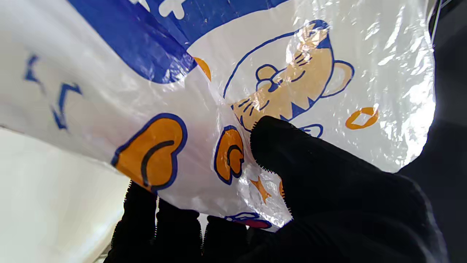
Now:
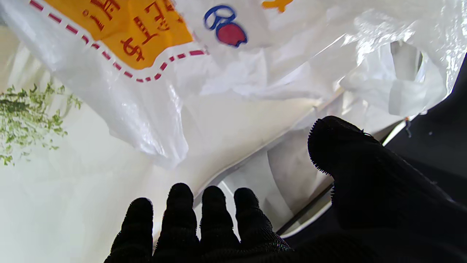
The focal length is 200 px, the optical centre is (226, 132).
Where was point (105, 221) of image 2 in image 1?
[63, 203]
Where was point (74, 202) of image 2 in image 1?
[18, 188]
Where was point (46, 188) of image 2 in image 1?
out of view
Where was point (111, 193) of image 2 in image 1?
[61, 174]
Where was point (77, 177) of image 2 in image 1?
[12, 160]
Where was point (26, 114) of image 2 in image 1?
out of view
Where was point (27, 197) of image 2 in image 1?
out of view
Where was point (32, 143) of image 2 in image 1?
out of view
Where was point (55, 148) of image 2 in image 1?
out of view
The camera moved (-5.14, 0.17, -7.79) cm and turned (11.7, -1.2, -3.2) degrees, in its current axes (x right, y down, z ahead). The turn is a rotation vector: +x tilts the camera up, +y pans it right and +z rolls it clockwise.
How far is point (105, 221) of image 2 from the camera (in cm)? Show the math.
Same point in image 1: (63, 203)
Lens distortion: small
Corrected for the turn = (63, 203) rotated by (-11.7, 1.2, 3.2) degrees = (50, 241)
Parallax in x = 50 - 105 = -55 px
Pixels from centre = 50 - 226 = -176 px
Depth = (focal length × move right - pixels from centre × move ahead) / parallax = (200 × (-5.14) - (-176) × (-7.79)) / (-55) = (-1028 - 1371.04) / (-55) = -2399.04 / (-55) = 43.6 cm
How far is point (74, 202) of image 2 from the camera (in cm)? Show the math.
Same point in image 1: (18, 188)
Lens distortion: too large to triangulate
Depth ≈ 39.8 cm
